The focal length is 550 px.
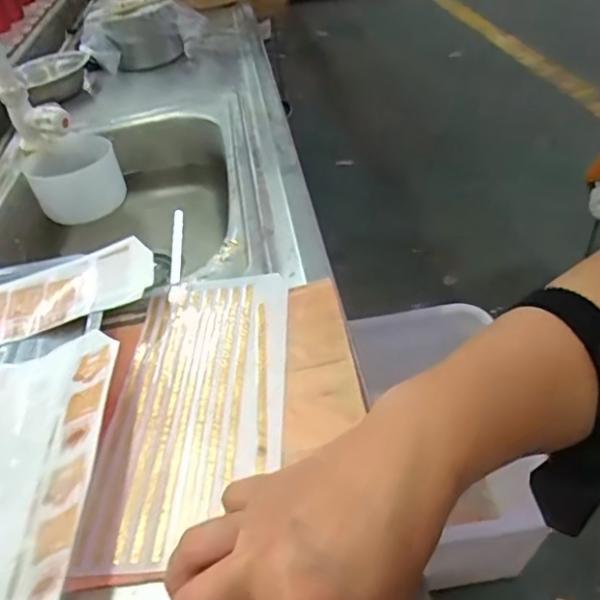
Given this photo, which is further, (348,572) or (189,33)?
(189,33)

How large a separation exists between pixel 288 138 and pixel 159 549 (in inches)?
20.45

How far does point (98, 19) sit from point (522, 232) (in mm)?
1434

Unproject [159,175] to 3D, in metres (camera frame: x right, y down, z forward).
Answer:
(-0.212, -0.187, 0.832)

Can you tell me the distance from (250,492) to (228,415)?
115 mm

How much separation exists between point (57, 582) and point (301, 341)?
223 mm

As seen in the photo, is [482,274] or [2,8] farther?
[482,274]

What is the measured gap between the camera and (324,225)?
167.6cm

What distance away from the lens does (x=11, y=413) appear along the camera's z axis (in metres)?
0.411

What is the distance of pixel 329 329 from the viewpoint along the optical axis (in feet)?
1.416

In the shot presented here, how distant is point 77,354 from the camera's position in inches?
16.77

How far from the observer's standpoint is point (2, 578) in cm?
31.6

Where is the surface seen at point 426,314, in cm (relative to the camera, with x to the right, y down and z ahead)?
(23.6, 2.6, 103.2)

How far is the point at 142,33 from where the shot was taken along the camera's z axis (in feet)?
3.074

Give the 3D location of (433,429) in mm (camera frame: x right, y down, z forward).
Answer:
(58, 56, 240)

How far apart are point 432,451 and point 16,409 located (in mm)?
320

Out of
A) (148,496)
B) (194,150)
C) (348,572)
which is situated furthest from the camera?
(194,150)

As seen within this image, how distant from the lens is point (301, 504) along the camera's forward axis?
0.788ft

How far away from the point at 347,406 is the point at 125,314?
8.99 inches

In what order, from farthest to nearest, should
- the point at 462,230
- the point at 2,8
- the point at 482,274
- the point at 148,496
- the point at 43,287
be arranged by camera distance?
the point at 462,230 > the point at 482,274 > the point at 2,8 > the point at 43,287 > the point at 148,496

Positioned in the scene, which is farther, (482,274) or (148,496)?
(482,274)

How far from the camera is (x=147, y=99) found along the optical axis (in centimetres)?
93.2

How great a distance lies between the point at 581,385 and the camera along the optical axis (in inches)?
10.47
